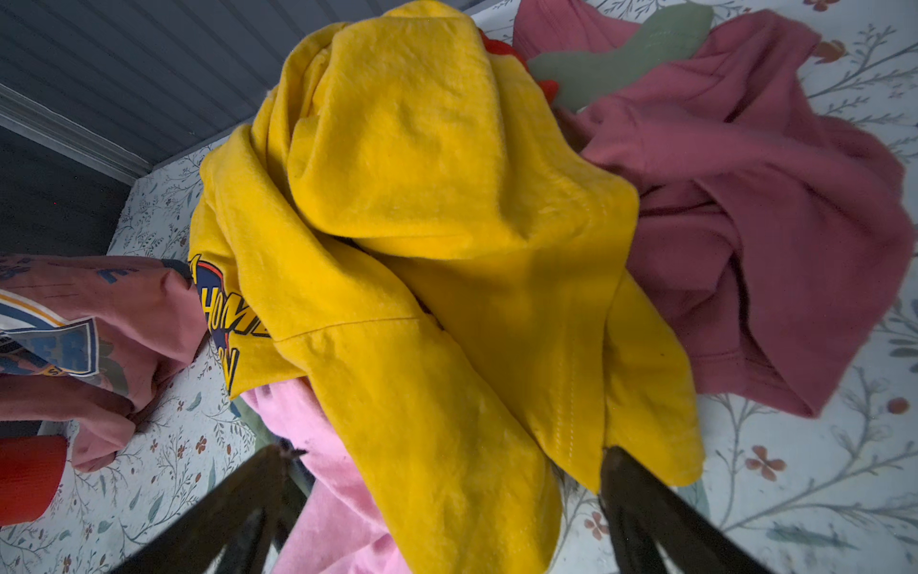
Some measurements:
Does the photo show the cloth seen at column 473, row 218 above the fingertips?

Yes.

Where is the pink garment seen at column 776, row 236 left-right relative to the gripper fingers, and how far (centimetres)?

14.4 cm to the right.

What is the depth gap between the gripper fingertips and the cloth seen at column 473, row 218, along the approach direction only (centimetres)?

Approx. 6.4 cm.

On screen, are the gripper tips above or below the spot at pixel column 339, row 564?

Above.

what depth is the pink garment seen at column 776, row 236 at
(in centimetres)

Approx. 13.6 cm.

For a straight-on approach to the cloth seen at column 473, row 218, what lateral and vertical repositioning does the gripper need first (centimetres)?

1.4 cm to the right; 5.0 cm up.

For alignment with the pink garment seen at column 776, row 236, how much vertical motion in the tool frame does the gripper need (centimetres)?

4.2 cm up.

